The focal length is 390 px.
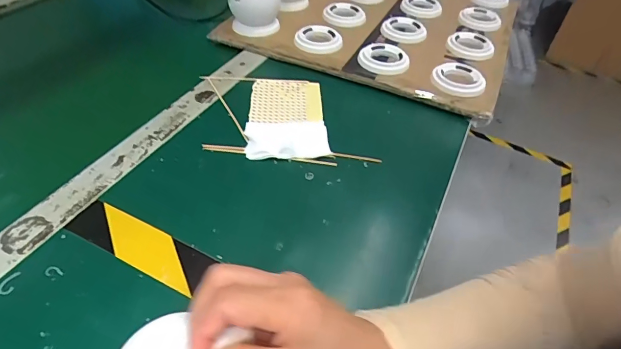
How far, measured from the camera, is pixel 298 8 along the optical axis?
0.734 m

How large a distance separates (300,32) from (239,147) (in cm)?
26.8

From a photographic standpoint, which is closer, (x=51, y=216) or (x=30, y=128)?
(x=51, y=216)

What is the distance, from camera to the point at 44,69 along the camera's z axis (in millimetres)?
772

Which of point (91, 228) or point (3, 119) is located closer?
point (91, 228)

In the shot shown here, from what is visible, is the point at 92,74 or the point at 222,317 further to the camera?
the point at 92,74

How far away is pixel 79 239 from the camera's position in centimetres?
34.5

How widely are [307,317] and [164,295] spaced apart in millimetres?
165

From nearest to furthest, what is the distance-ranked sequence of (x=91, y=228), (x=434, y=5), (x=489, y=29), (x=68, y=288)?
(x=68, y=288) → (x=91, y=228) → (x=489, y=29) → (x=434, y=5)

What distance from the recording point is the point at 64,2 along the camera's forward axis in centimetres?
69.2

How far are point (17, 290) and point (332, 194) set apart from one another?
0.283m

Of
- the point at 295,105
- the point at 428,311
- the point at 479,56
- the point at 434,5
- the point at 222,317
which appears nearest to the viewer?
the point at 222,317

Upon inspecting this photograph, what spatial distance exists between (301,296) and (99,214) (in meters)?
0.255

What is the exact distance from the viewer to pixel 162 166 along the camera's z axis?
16.37 inches

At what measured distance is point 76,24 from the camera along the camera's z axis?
0.710 meters

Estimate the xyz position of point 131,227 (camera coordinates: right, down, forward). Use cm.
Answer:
(-16.2, 4.8, 35.5)

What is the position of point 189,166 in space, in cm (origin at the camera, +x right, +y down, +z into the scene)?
(-13.0, -0.8, 42.1)

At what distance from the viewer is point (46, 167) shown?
88.0 cm

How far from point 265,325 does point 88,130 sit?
81.7cm

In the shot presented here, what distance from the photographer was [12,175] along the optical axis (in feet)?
2.860

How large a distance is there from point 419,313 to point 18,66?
2.870ft

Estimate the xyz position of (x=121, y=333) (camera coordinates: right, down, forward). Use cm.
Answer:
(-14.2, 12.0, 29.4)

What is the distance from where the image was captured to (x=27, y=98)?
80.4 cm
